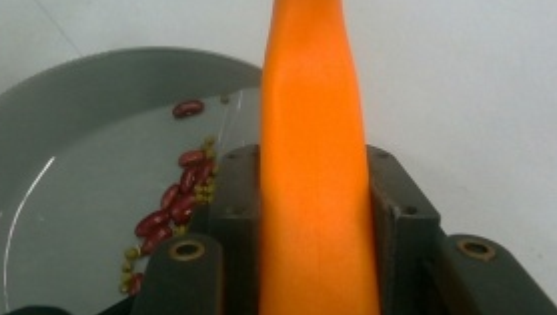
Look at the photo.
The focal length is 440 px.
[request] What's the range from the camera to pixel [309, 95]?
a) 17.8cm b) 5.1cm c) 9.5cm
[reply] c
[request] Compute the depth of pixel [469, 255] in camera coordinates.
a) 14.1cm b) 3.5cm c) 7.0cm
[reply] c
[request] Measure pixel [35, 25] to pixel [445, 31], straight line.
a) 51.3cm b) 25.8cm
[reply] b
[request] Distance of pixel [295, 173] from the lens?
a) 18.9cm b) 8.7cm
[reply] b
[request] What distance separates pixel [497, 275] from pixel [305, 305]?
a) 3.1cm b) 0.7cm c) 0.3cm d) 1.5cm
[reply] a
